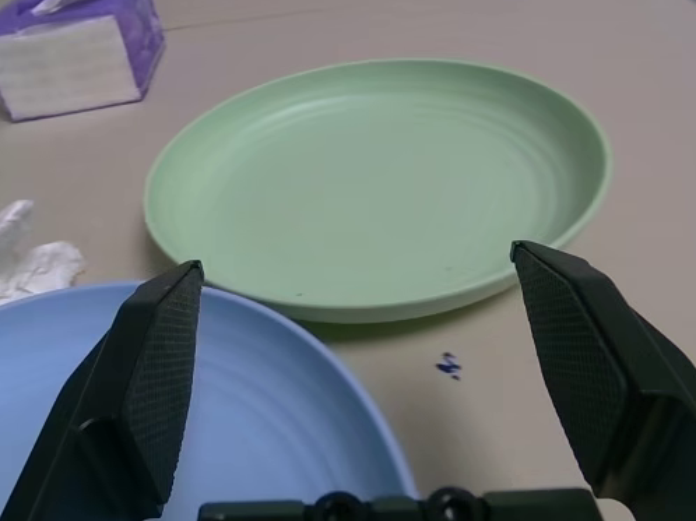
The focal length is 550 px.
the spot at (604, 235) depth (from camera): 233 millimetres
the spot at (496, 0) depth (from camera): 449 millimetres
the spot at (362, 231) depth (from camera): 243 millimetres
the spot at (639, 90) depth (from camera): 318 millimetres
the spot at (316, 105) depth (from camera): 320 millimetres
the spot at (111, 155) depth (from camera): 320 millimetres
